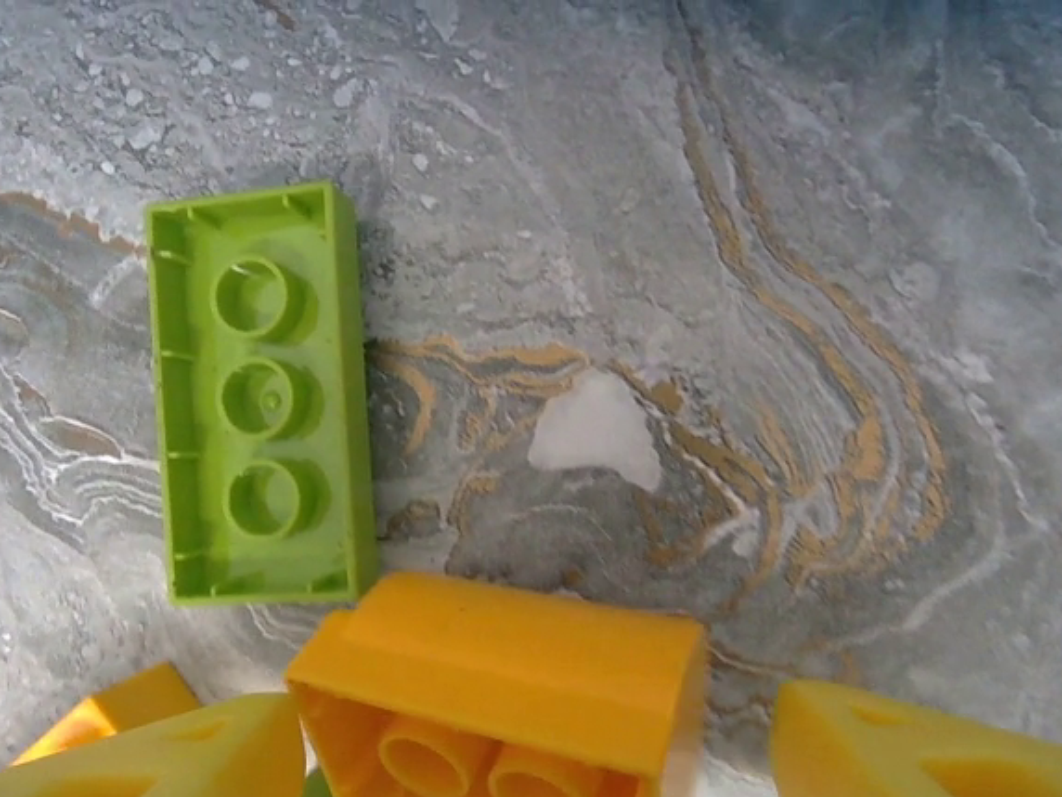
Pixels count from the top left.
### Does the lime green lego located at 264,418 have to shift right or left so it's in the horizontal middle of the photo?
right

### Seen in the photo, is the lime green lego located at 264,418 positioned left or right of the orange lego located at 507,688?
left

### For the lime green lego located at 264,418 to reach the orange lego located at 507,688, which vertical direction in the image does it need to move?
down

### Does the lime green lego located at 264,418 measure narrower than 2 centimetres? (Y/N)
N

